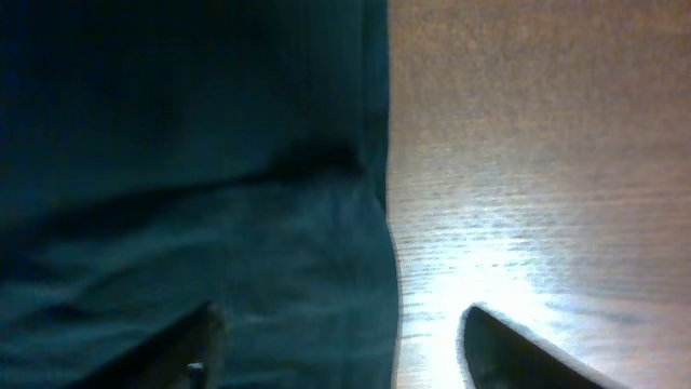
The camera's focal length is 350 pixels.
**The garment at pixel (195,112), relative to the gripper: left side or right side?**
Left.

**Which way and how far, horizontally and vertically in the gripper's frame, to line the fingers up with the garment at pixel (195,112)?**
59 millimetres left and 42 millimetres up.

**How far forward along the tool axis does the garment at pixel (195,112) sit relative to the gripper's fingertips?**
68 millimetres.

